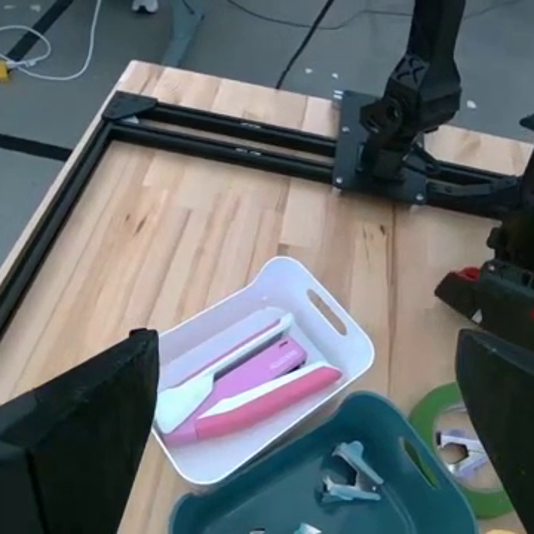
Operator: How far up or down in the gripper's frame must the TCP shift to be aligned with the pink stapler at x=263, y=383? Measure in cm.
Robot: down 19.3 cm
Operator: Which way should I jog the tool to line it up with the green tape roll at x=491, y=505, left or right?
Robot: right
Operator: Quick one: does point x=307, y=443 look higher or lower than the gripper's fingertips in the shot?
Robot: lower
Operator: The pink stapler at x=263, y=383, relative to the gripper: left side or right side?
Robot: left
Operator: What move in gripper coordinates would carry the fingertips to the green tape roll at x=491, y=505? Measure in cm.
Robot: right 18.5 cm, down 28.2 cm, forward 22.9 cm
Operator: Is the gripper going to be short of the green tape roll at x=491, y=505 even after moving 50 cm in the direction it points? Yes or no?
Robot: no
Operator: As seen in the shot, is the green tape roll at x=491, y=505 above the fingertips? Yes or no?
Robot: no
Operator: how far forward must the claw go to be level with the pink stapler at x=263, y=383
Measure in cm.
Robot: 28.6 cm
